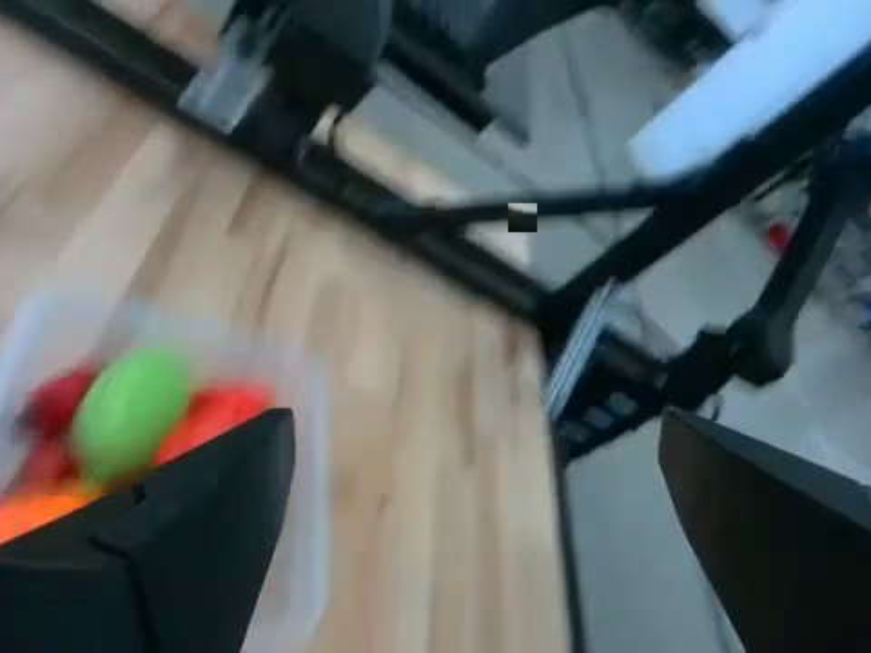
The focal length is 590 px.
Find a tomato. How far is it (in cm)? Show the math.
Location: (55, 399)
Edges: (39, 432), (71, 371)
Apparent size = sqrt((71 - 39)^2 + (432 - 371)^2) = 69 px
True size ≈ 3.6 cm
Distance = focal length * true size / apparent size = 590 * 3.6 / 69 = 30.8 cm
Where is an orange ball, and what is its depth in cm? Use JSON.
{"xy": [19, 514], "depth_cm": 25.2}
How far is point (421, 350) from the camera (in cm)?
54.8
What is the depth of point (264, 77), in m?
0.43
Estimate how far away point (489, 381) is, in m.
0.58
